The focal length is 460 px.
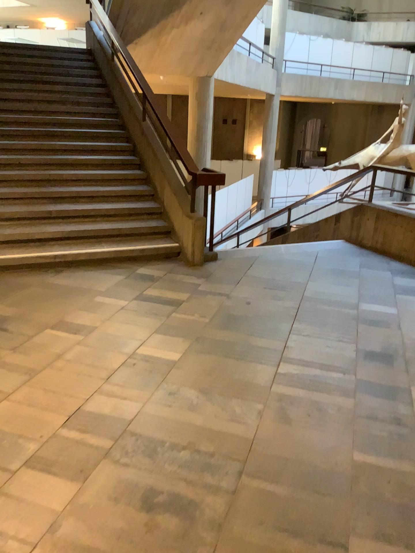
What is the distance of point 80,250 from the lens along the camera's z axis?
452 centimetres

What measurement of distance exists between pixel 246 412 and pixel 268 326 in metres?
1.10

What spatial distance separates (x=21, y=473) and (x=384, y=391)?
1.95 meters

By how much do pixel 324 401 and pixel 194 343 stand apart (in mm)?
964

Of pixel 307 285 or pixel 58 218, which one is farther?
pixel 58 218

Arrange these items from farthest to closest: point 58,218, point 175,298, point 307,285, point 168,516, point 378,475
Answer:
1. point 58,218
2. point 307,285
3. point 175,298
4. point 378,475
5. point 168,516

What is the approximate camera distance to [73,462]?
201cm

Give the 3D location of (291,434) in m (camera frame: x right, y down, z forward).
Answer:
(0.42, 0.80, 2.26)

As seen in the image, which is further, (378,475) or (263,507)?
(378,475)

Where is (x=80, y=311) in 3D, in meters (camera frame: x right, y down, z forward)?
(-0.97, 0.31, 3.53)

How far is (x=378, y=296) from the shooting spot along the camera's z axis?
13.5 ft

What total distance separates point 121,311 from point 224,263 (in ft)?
4.90

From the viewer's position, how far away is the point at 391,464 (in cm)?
209

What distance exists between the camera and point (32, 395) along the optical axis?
2.47 metres

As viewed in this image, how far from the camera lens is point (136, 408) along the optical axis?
240 centimetres

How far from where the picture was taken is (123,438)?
85.7 inches

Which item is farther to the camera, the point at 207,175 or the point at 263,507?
the point at 207,175

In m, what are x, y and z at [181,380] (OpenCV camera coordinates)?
(-0.15, 0.64, 2.68)

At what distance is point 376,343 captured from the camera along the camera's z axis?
10.6 feet

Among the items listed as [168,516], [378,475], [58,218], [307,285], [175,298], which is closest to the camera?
[168,516]

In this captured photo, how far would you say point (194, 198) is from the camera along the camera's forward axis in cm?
470

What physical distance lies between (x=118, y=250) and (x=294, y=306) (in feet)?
6.22

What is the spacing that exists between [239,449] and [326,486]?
410mm
